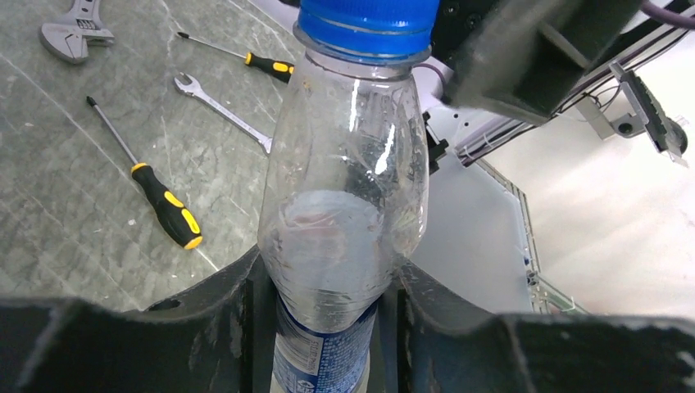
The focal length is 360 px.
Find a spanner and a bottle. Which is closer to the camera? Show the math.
Spanner: at (78, 29), depth: about 39.4 cm
Bottle: at (343, 212), depth: about 9.4 cm
Comparison: 9.4 < 39.4
Closer: bottle
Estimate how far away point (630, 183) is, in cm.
112.0
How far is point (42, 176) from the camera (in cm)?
32.2
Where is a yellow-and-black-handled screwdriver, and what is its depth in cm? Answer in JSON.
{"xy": [179, 224], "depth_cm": 35.0}
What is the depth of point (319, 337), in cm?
11.3
